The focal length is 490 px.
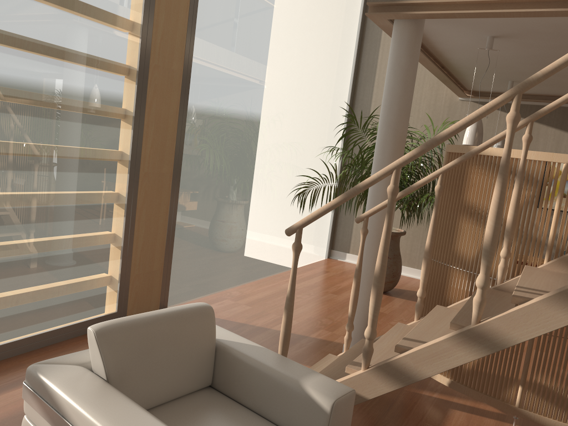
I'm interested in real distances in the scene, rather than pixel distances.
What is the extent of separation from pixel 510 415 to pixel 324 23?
15.0 ft

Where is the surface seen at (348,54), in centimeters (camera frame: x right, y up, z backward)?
(85, 212, -655)

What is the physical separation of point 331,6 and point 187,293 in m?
3.81

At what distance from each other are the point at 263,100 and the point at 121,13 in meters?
1.92

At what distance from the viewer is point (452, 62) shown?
4.62 meters

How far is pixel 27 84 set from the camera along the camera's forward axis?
2.81 metres

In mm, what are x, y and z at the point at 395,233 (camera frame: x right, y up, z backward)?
(1235, -230, -5435)

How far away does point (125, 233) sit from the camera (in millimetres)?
3651

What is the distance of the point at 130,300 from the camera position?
12.5ft

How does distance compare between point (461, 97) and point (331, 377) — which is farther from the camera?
point (461, 97)

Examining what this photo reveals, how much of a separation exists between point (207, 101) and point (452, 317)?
268 cm

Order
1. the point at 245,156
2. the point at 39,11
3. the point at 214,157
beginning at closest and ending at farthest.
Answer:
the point at 39,11 → the point at 214,157 → the point at 245,156

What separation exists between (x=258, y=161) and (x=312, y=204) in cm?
98

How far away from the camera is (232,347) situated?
218 centimetres

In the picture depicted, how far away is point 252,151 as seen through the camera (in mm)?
4971

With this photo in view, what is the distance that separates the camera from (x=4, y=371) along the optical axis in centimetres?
284

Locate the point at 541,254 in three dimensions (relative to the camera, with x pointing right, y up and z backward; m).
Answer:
(1.47, -0.24, -2.81)

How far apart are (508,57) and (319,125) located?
8.21 ft

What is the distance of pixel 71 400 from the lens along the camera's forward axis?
1.61 metres

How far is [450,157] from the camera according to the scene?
324 cm

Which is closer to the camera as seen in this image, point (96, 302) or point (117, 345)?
point (117, 345)

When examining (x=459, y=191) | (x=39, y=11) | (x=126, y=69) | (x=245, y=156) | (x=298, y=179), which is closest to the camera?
(x=39, y=11)

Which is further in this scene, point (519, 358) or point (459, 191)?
point (459, 191)
